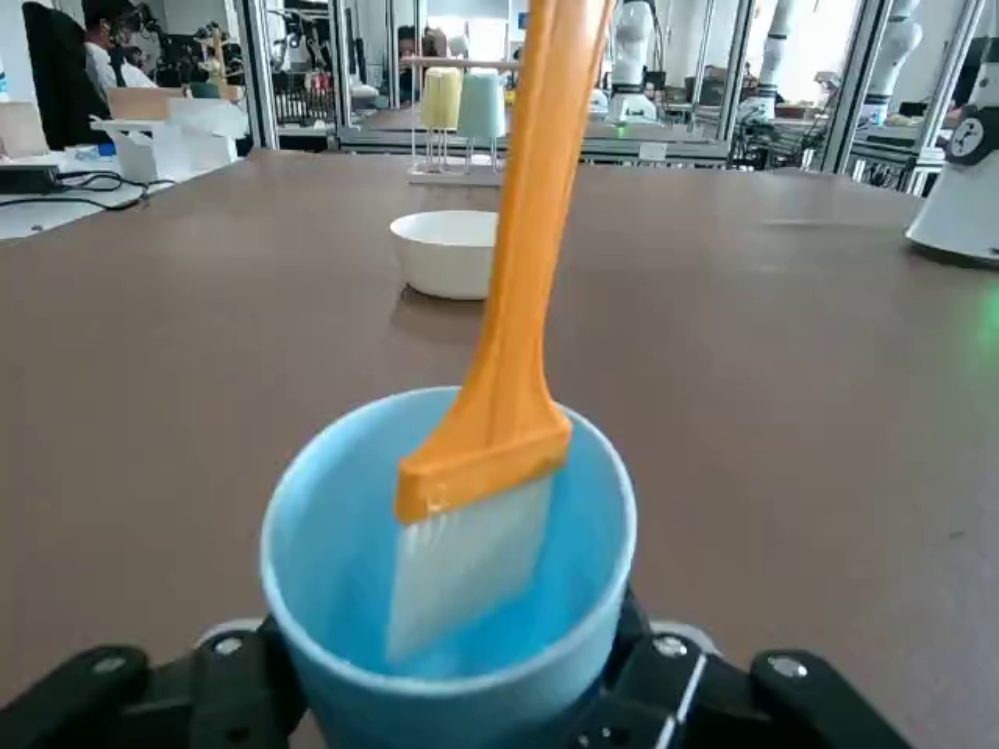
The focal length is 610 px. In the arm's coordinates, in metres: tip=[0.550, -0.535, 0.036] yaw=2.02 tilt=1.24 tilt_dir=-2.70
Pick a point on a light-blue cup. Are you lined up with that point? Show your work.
Light-blue cup: at (501, 685)
Going straight down, the gripper lands at: (470, 579)
Gap right in the image: about 0.009 m
Gap up in the image: about -0.062 m
Image right, in the arm's axes = (cos(yaw), sin(yaw)) = (cos(2.02), sin(2.02)) = (-0.434, 0.901)
Image up, in the arm's axes = (-sin(yaw), cos(yaw)) = (-0.901, -0.434)
Move = gap right * image right + gap up * image up = 0.009 * (-0.434, 0.901) + (-0.062) * (-0.901, -0.434) = (0.052, 0.035) m
Goal = tip + move = (0.550, -0.535) + (0.052, 0.035) = (0.602, -0.500) m
Distance to move = sqrt(0.052^2 + 0.035^2) = 0.063 m
Lined up (within 0.02 m)? 0.063 >= 0.02, so no
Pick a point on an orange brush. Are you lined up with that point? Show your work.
Orange brush: at (473, 495)
Going straight down, the gripper lands at: (470, 579)
Gap right in the image: about 0.003 m
Gap up in the image: about -0.027 m (measured parallel to the ground, though from here the point appears above the landing spot)
Image right, in the arm's axes = (cos(yaw), sin(yaw)) = (cos(2.02), sin(2.02)) = (-0.434, 0.901)
Image up, in the arm's axes = (-sin(yaw), cos(yaw)) = (-0.901, -0.434)
Move = gap right * image right + gap up * image up = 0.003 * (-0.434, 0.901) + (-0.027) * (-0.901, -0.434) = (0.023, 0.014) m
Goal = tip + move = (0.550, -0.535) + (0.023, 0.014) = (0.573, -0.521) m
Distance to move = sqrt(0.023^2 + 0.014^2) = 0.027 m
Lined up (within 0.02 m)? 0.027 >= 0.02, so no
